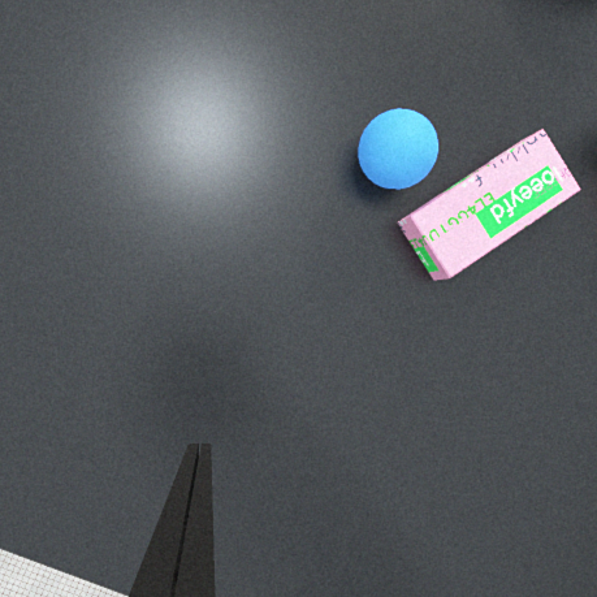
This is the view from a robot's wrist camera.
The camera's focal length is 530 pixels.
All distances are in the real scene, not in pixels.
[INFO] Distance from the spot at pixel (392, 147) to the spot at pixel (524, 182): 80 millimeters
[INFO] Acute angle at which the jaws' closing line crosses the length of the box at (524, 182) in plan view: 34 deg
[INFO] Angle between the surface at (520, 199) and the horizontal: 0 deg
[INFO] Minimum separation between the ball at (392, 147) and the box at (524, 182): 13 millimeters
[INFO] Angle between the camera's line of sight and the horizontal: 80 deg
